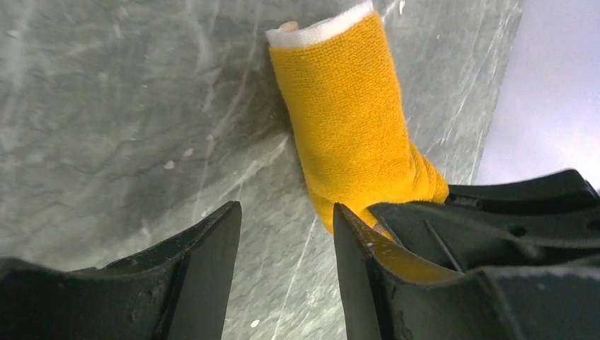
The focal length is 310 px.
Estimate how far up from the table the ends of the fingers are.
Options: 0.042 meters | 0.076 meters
0.042 meters

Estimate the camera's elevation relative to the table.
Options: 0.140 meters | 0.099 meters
0.140 meters

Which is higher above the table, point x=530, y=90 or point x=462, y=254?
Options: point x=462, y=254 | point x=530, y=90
point x=462, y=254

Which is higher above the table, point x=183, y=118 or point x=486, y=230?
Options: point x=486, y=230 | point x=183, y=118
point x=486, y=230

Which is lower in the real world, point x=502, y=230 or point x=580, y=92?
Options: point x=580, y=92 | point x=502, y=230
point x=580, y=92

